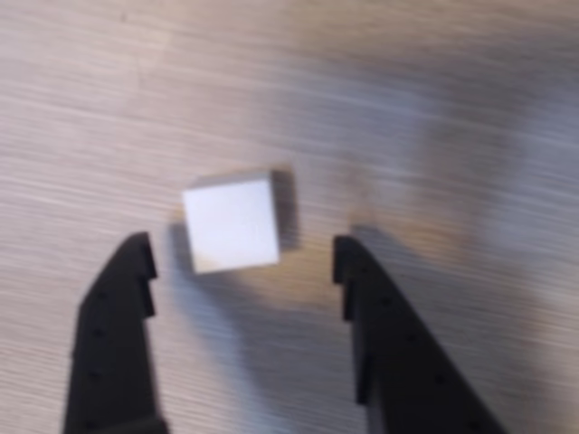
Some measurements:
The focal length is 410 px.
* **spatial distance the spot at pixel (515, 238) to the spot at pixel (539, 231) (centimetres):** 1.3
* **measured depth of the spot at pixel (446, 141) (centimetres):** 13.3
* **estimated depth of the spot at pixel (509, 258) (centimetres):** 14.0
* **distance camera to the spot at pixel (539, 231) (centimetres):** 13.8
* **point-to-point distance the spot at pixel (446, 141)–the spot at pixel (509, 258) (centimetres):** 5.4
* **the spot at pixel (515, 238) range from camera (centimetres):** 13.9
